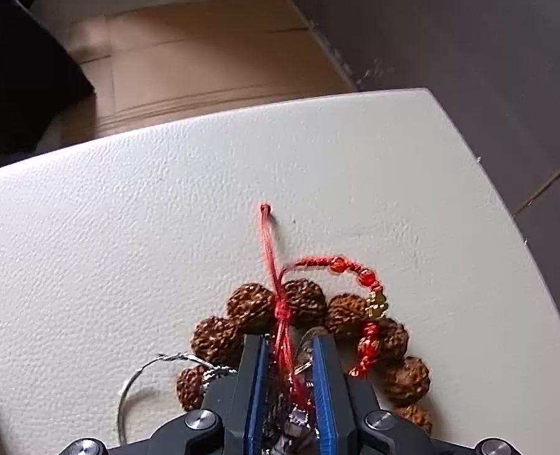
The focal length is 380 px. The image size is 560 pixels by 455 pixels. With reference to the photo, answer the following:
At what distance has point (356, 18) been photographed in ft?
2.58

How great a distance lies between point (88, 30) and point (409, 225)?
1.08 meters

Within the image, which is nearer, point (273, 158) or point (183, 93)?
point (273, 158)

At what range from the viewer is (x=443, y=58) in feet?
1.92

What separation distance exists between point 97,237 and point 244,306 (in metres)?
0.07

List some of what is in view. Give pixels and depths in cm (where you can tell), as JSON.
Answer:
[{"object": "thin silver ring", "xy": [136, 382]}, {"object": "white table", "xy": [36, 264], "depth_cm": 13.4}, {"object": "gold charm", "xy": [377, 304], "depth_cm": 13.1}]

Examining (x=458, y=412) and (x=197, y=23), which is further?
(x=197, y=23)

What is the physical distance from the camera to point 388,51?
0.72 meters

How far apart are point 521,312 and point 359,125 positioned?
0.13 metres

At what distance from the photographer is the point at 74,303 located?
0.428 ft

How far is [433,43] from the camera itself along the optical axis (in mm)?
597

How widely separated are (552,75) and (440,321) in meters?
0.47

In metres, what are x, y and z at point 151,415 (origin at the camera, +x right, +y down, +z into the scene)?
(-0.046, 0.065, 0.117)

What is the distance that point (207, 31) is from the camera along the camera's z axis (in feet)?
2.99

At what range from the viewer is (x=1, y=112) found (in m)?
0.52

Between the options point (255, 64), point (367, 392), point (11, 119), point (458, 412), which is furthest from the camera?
point (255, 64)

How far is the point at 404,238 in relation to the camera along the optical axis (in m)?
0.16

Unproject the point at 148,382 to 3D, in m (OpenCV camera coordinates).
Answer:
(-0.047, 0.055, 0.122)
